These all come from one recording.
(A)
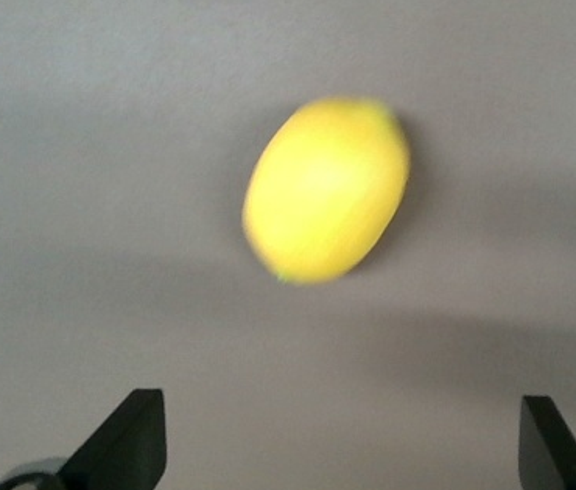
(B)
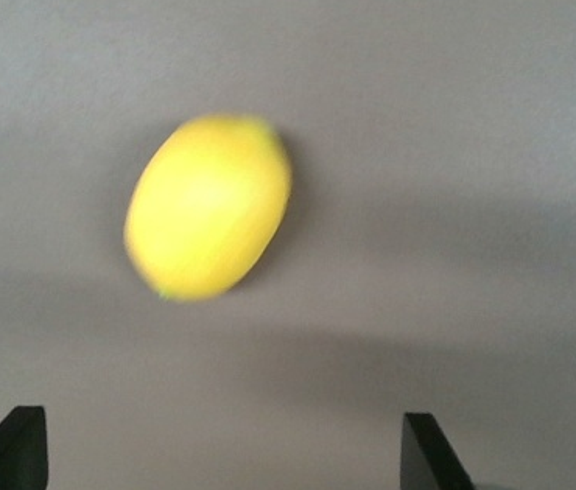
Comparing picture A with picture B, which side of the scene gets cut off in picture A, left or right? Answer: right
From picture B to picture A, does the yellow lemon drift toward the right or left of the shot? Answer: right
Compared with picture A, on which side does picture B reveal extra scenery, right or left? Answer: right
